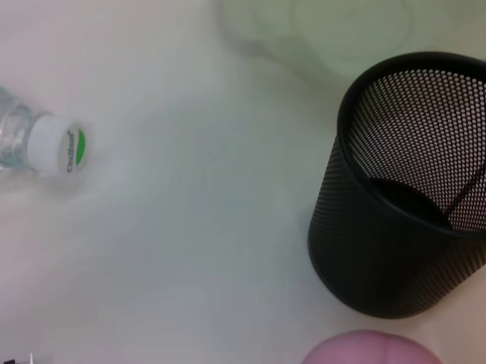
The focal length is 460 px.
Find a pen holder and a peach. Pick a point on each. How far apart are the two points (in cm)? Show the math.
Pen holder: at (402, 220), depth ≈ 15.5 cm
Peach: at (372, 350), depth ≈ 22.0 cm
Gap in the image plane ≈ 6.7 cm
Depth gap = 22.0 - 15.5 = 6.5 cm
Distance = sqrt(gap in the image plane^2 + depth gap^2) = sqrt(6.7^2 + 6.5^2) = 9.3 cm
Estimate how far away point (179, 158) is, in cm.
28.7
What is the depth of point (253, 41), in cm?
34.2
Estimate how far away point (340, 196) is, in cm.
18.3
